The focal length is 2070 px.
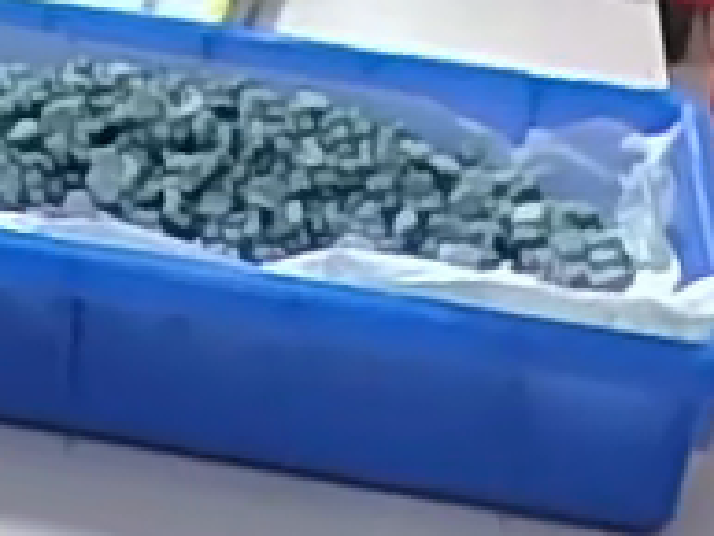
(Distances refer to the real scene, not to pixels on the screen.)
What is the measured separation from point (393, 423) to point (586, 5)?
69.3 centimetres

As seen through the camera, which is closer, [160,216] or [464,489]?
[464,489]

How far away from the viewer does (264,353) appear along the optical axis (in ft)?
1.875

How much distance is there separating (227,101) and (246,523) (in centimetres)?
22.8

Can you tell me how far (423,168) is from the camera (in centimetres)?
76.2

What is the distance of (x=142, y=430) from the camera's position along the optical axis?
1.939ft

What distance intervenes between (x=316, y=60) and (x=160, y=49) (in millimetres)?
58

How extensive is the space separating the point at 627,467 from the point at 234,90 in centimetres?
25.0

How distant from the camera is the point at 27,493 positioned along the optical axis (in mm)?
565

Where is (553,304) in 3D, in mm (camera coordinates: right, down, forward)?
(51, 10, 556)

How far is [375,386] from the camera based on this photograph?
0.573 metres

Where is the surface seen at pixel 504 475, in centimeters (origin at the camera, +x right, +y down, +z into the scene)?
(4.1, 5.7, 58.4)

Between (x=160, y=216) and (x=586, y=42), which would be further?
(x=586, y=42)

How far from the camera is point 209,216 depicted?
71.3 centimetres

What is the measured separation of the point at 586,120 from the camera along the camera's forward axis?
77.3 cm

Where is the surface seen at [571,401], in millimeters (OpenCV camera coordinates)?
(57, 36, 567)

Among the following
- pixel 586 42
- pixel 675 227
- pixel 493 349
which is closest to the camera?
pixel 493 349

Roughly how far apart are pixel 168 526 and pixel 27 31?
271mm

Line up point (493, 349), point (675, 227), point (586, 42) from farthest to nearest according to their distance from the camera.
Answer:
point (586, 42), point (675, 227), point (493, 349)

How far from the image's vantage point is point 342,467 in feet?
1.928

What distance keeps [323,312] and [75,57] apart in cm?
22.9

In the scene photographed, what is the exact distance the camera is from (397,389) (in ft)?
1.877

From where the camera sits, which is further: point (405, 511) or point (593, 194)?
point (593, 194)
